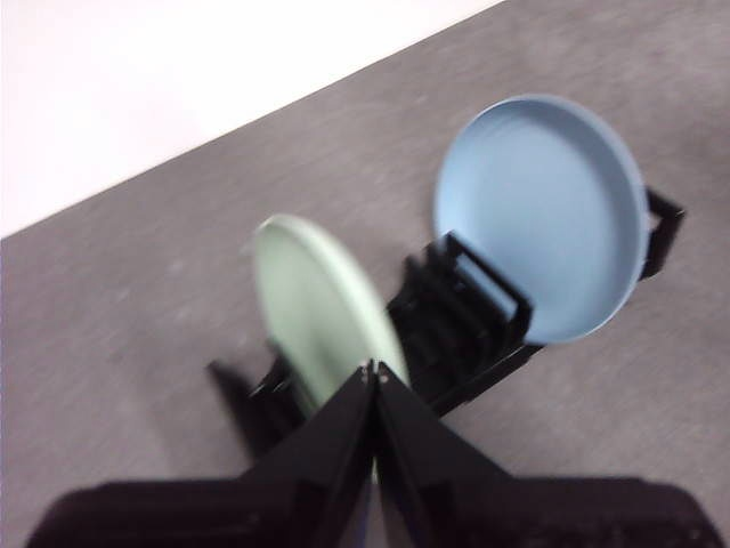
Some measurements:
(1) From where this photo was taken, how far away is the rack @ (x=468, y=307)? [centimeters]
Solution: 42.3
(2) Checking: how far is the blue plate @ (x=535, y=218) from my camera right now? [centimeters]
Solution: 45.1
(3) Check which of the green plate @ (x=326, y=307) and the point at (x=463, y=462) is farther from the camera.
Solution: green plate @ (x=326, y=307)
(4) Pick the farther one: the point at (x=551, y=140) or the point at (x=126, y=65).
Solution: point at (x=126, y=65)
(5) Which is more close to camera, the point at (x=699, y=147) or the point at (x=244, y=81)?
Solution: point at (x=699, y=147)
(6) In this image, is the point at (x=641, y=322) over 80 centimeters away from the camera? (yes/no)
Solution: no
(7) What's the distance to the point at (x=302, y=212) from the camera position? [centimeters]
Solution: 61.8
